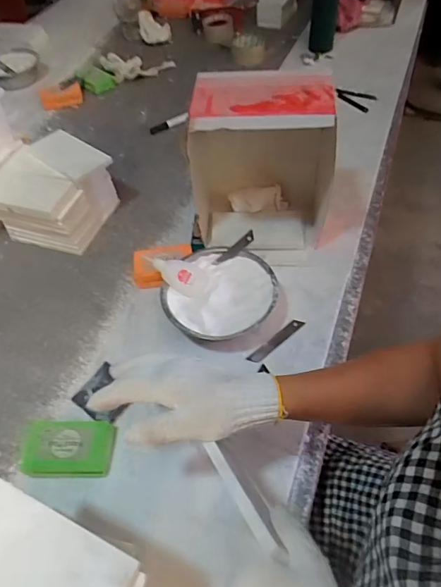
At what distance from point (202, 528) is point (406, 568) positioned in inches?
10.65

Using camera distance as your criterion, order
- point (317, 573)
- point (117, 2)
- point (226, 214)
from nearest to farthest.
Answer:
1. point (317, 573)
2. point (226, 214)
3. point (117, 2)

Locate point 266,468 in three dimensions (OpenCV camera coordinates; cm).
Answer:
(5.4, 20.7, 50.9)

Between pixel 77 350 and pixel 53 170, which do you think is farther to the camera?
pixel 53 170

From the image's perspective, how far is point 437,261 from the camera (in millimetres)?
1753

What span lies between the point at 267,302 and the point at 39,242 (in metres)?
0.448

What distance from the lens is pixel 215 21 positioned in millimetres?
1301

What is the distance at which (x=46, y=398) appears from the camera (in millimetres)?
596

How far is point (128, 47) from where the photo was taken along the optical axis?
1.210 m

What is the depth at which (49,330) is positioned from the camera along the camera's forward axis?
665 millimetres

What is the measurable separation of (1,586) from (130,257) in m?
0.510

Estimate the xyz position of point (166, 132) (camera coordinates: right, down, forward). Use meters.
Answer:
(-0.123, -0.367, 0.980)

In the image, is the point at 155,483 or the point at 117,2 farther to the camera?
the point at 117,2

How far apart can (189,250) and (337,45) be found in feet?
3.013

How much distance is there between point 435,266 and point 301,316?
4.389 ft

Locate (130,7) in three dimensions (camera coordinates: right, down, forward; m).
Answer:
(-0.297, -0.942, 1.417)

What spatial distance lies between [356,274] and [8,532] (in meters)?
0.576

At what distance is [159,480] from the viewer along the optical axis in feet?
1.642

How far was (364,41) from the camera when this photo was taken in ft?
4.154

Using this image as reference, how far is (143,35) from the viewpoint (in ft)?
4.365

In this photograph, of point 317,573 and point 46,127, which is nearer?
point 317,573

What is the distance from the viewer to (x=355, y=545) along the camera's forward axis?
511 mm

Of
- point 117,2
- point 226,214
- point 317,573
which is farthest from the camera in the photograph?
point 117,2
